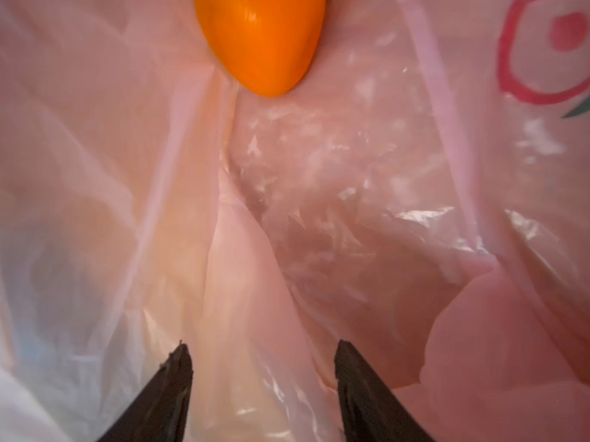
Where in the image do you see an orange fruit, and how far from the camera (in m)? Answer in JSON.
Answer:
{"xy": [260, 46], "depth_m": 0.131}

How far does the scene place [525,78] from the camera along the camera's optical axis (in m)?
0.12

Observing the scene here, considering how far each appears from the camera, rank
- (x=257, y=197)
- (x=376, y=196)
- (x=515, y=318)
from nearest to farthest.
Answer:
1. (x=515, y=318)
2. (x=376, y=196)
3. (x=257, y=197)

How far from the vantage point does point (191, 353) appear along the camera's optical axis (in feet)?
0.57

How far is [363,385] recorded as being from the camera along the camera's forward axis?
0.07 metres

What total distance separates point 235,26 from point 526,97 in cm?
14.1

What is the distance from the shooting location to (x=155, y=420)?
6.2 cm

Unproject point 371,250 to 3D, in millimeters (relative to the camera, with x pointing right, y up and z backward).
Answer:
(41, -15, -141)

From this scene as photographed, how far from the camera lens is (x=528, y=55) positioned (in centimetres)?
12.3

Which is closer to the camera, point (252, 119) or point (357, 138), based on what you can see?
point (357, 138)

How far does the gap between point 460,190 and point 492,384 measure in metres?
0.08

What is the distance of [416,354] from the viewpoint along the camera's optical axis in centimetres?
13.0

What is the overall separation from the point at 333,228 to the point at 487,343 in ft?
0.26

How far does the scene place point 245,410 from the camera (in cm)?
15.4

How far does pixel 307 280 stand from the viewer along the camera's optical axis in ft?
0.50

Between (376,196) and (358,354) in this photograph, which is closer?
(358,354)

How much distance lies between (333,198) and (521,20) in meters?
0.11

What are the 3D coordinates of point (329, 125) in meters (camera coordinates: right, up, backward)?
(0.020, 0.056, -0.155)
